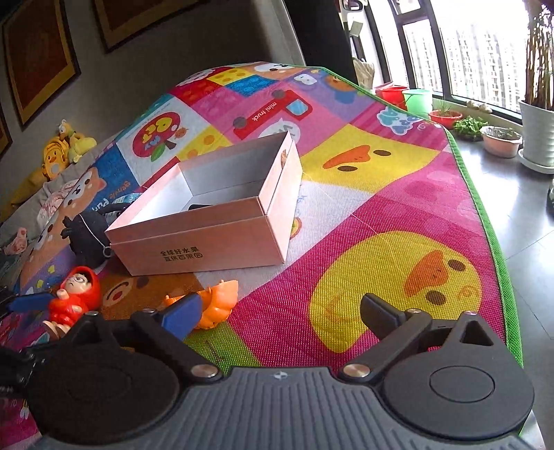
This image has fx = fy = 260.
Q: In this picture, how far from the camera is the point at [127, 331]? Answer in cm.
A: Depth: 7.9 cm.
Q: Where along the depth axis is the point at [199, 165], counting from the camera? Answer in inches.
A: It's 15.7 in away.
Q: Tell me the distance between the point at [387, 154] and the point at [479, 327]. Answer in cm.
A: Roughly 36.6 cm in a straight line.
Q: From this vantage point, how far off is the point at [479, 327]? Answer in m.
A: Around 0.068 m.
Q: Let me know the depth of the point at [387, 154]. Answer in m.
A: Roughly 0.380 m.
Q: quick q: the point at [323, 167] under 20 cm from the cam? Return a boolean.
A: false
